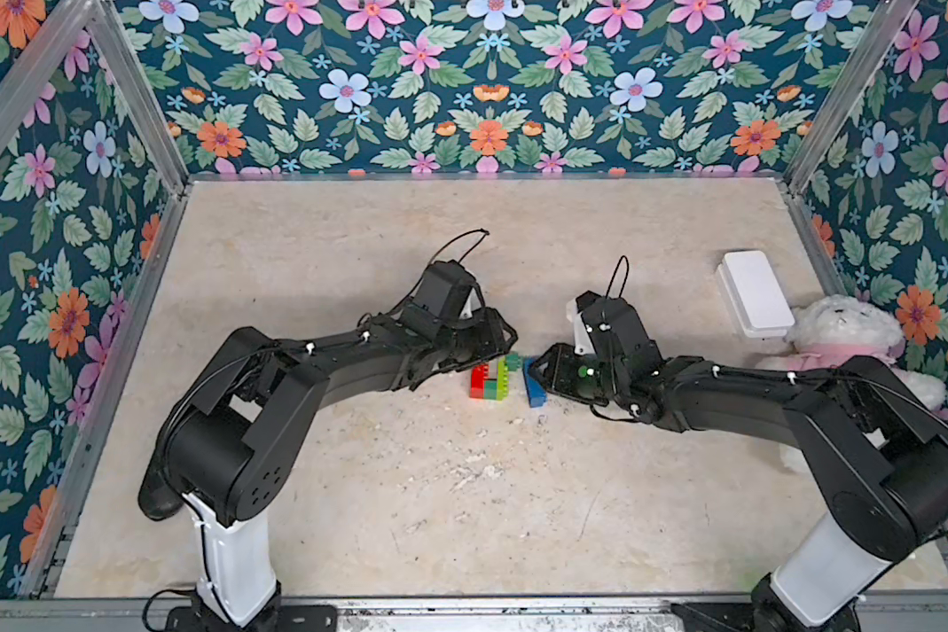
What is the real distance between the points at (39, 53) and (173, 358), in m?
0.461
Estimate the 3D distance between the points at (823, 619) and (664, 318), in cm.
47.5
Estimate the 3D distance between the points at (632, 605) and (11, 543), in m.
0.786
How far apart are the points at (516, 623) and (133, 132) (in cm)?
96.4
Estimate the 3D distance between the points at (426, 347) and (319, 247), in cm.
45.5
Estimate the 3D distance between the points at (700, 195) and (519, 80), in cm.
41.1
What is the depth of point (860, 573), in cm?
54.2
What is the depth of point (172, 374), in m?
0.970
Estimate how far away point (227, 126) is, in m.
1.172
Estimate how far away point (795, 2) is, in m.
0.994
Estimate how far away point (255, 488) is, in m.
0.496
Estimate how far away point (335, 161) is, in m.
1.241
